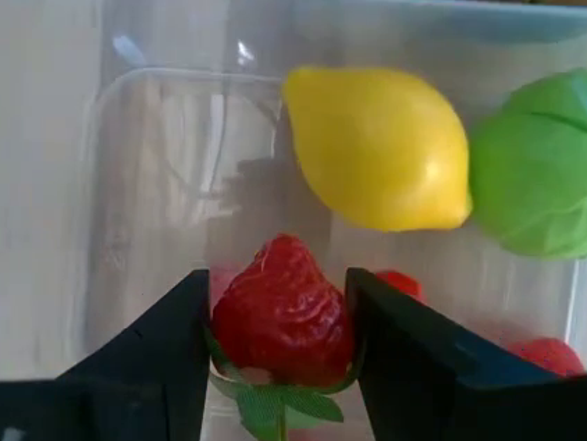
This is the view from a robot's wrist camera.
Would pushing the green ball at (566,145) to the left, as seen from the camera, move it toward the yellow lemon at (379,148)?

Yes.

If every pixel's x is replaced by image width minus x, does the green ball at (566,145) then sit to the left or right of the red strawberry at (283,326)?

Left.

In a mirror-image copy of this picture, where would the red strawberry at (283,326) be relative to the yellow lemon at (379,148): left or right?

Right.

